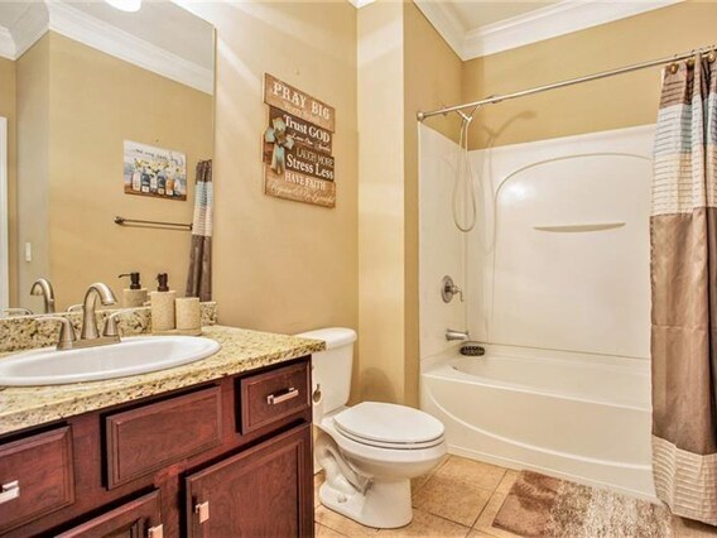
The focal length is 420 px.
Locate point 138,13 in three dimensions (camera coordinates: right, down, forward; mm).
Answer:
(-727, -847, 1405)

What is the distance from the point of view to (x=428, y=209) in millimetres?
2433

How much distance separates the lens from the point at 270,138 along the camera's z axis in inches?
72.4

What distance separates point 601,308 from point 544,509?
4.20 ft

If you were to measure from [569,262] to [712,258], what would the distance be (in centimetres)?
101

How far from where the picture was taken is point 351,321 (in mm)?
2319

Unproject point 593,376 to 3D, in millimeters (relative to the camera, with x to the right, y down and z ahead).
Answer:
(1412, 645, 2437)

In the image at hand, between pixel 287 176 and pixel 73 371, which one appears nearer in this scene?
pixel 73 371

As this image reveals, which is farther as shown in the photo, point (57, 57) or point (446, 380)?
point (446, 380)

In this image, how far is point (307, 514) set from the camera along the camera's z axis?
1.20 m

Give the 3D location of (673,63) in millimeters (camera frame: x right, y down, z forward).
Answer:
(1371, -892, 1757)

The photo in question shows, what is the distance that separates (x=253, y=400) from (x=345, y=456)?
0.80 m

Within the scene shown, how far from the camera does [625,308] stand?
2.41 m

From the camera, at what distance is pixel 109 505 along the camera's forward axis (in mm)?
788

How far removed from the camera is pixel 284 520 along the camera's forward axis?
3.70 ft

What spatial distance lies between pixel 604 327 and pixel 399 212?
1455 millimetres

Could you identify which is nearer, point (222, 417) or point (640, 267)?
point (222, 417)

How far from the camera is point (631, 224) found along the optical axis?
2397mm

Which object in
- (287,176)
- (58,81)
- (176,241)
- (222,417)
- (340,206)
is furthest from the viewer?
(340,206)

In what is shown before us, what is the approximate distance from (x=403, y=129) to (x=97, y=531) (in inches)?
79.7

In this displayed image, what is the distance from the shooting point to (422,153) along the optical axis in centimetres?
237

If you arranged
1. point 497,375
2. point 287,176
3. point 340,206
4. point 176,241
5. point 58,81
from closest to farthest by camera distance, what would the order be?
point 58,81, point 176,241, point 287,176, point 340,206, point 497,375

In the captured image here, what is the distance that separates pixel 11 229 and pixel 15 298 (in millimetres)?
186
